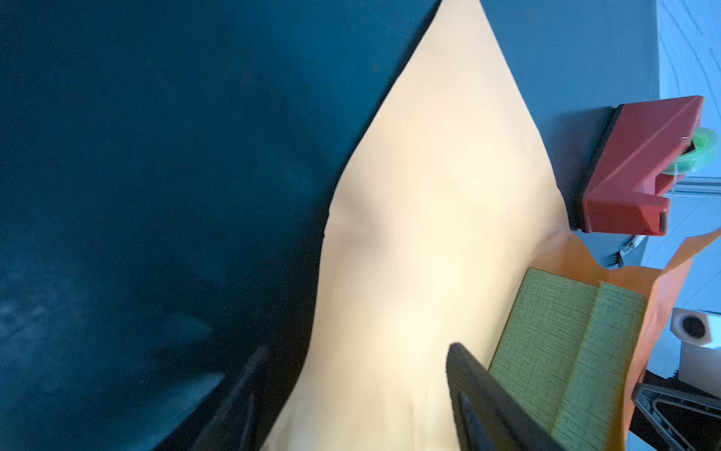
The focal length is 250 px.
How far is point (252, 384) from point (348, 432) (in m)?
0.086

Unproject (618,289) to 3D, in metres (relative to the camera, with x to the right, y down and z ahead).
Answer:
(0.191, 0.050, 0.185)

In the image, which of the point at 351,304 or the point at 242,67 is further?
the point at 351,304

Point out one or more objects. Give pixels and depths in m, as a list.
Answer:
- box [558,351]: 0.195 m
- paper [429,234]: 0.151 m

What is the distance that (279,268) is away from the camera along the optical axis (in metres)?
0.104

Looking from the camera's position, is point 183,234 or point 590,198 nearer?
point 183,234

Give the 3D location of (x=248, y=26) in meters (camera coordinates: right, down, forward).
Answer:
(-0.037, -0.061, 0.086)

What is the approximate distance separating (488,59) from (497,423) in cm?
17.7

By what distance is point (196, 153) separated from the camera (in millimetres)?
82

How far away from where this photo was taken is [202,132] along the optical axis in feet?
0.270

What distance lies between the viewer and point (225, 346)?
9.6 cm

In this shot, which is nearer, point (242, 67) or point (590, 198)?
point (242, 67)

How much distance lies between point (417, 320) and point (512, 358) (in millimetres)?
120

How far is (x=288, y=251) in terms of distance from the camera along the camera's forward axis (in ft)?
0.343

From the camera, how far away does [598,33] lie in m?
0.255

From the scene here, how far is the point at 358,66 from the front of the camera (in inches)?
4.36

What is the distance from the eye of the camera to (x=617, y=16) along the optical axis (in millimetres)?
279

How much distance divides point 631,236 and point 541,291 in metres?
0.456
